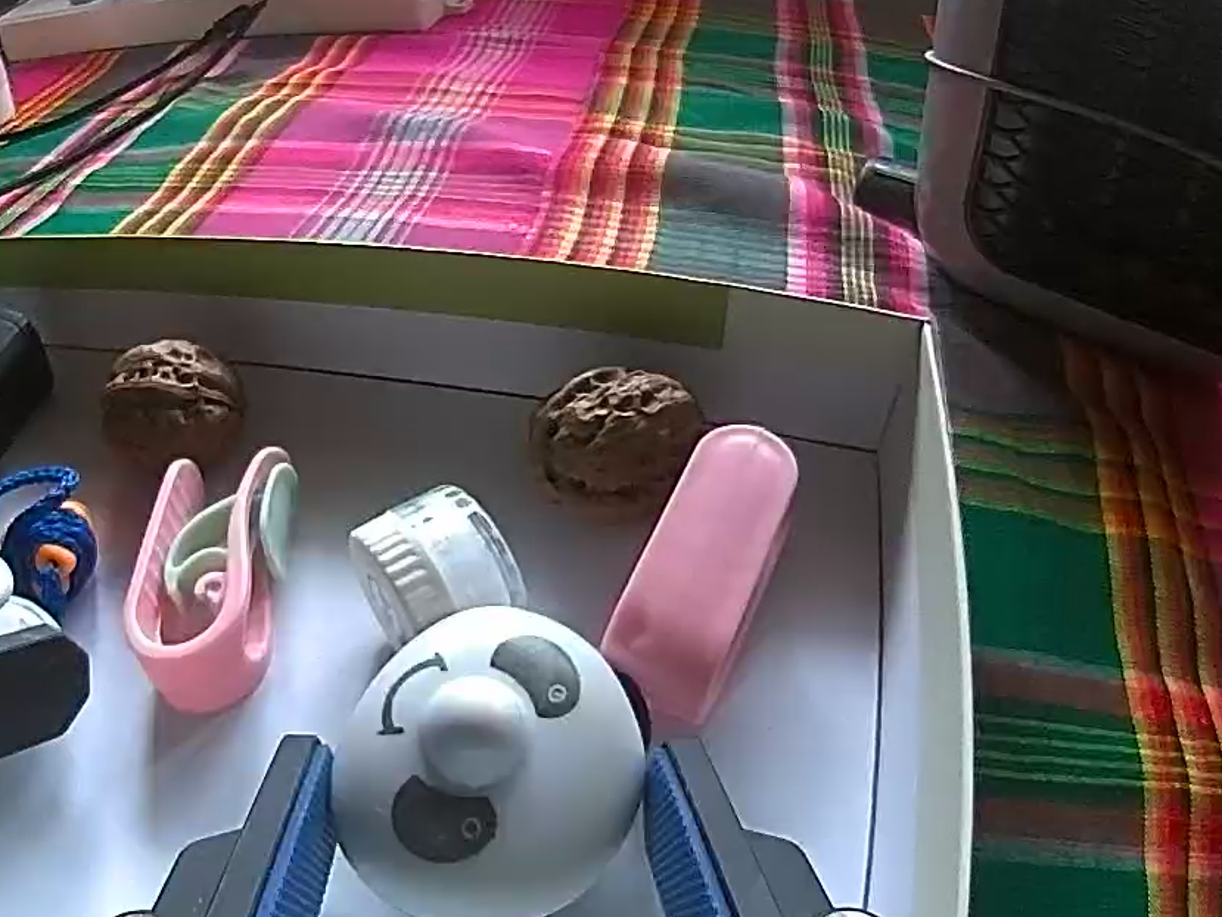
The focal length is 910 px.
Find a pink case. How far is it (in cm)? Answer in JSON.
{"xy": [711, 563], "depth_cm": 13.2}
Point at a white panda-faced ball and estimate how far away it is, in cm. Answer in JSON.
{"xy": [490, 770], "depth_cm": 10.8}
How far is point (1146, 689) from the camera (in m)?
0.136
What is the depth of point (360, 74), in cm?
31.7
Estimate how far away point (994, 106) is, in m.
0.166
